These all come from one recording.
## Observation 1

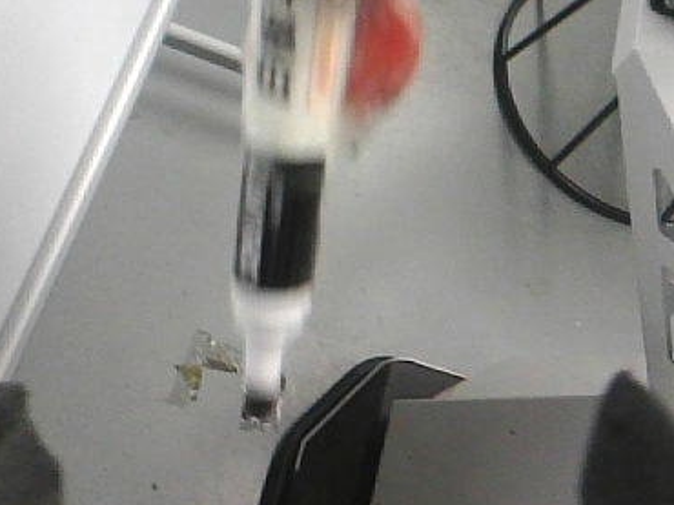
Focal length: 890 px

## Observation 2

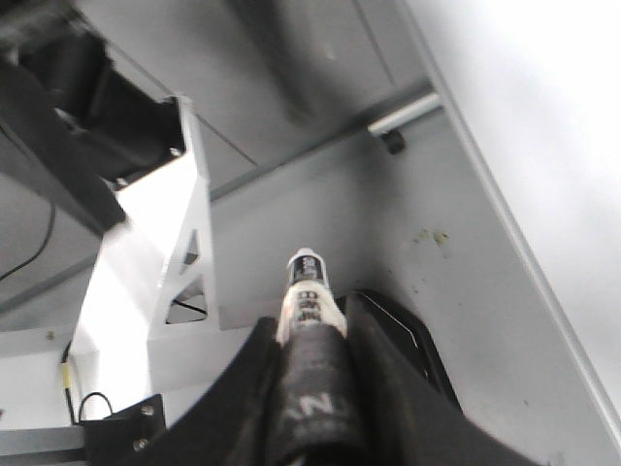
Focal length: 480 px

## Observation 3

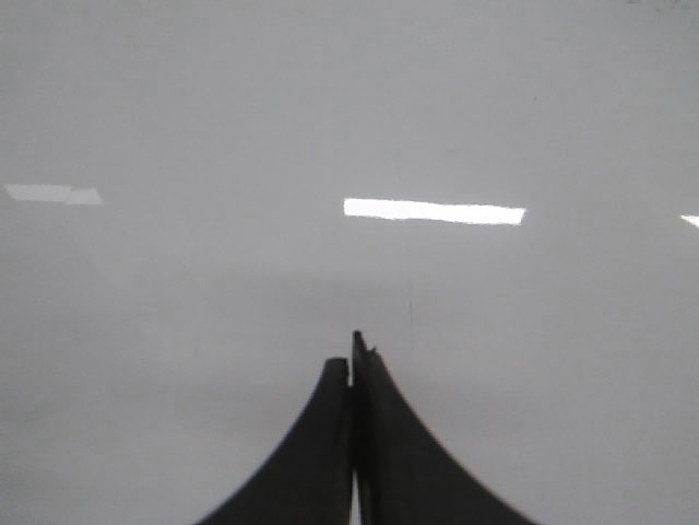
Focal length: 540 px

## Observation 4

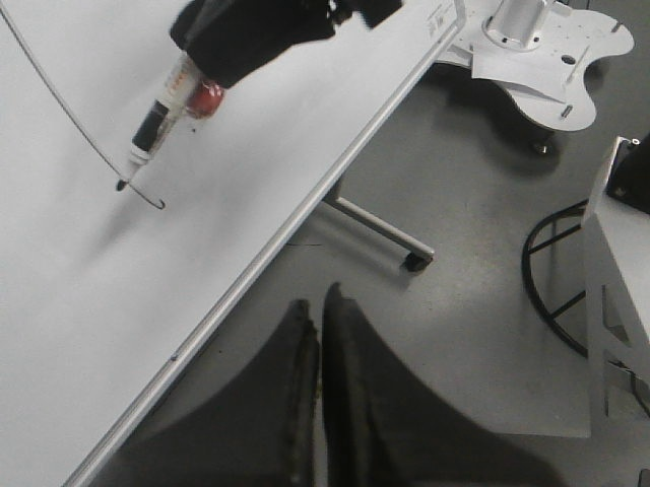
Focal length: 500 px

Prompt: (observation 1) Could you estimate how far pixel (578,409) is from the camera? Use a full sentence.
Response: Pixel (578,409) sits 685mm from the camera.

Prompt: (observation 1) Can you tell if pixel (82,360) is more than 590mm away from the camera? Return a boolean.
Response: True

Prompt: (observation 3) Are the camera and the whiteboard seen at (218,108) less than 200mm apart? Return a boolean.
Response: False

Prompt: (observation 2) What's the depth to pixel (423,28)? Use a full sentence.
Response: By my estimate, pixel (423,28) is 522mm from the camera.

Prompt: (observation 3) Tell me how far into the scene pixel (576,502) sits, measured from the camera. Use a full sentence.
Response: Pixel (576,502) appears at a camera distance of 316mm.

